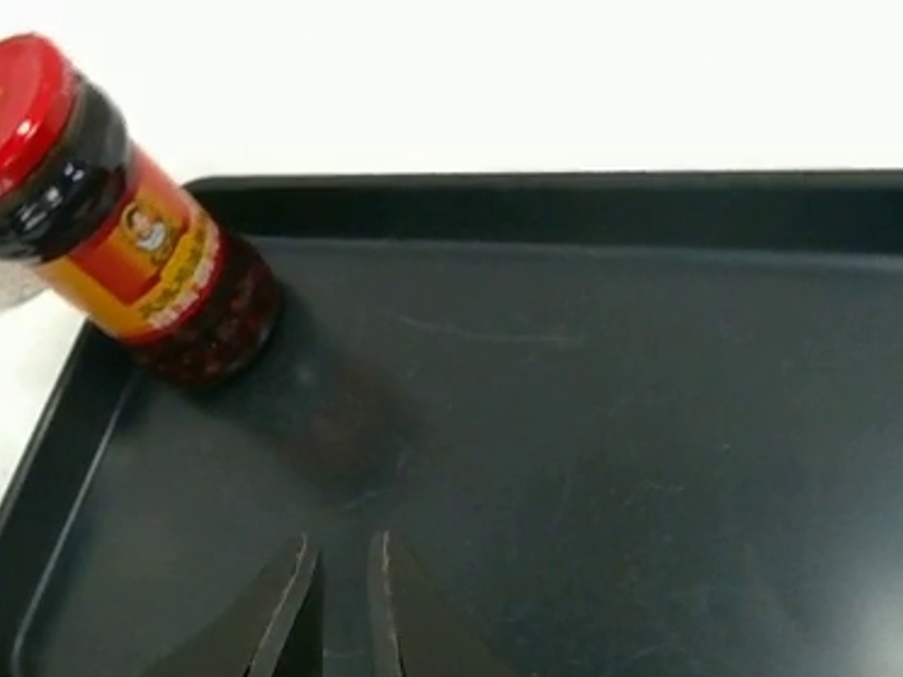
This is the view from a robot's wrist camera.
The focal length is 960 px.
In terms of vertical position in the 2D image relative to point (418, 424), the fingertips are further down.
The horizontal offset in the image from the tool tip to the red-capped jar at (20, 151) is 0.098 m left.
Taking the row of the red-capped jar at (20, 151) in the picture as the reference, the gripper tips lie below it.
